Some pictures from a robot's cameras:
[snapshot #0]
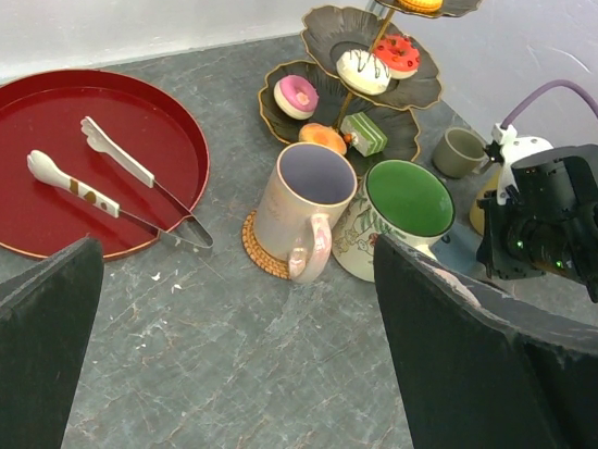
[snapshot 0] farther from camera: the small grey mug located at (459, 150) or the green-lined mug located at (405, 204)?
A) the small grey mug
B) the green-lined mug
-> A
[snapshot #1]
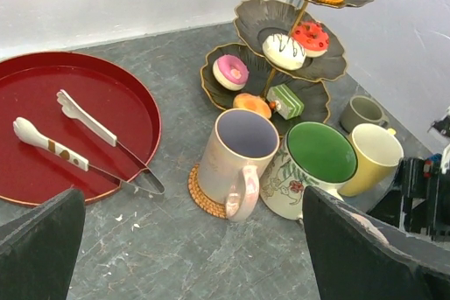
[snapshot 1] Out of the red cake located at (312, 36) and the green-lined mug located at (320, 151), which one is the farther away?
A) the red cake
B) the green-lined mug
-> A
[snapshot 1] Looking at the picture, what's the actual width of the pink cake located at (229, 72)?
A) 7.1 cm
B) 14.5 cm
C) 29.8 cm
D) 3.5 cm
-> A
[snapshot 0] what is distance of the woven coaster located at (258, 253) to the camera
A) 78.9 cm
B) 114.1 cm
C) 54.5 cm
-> C
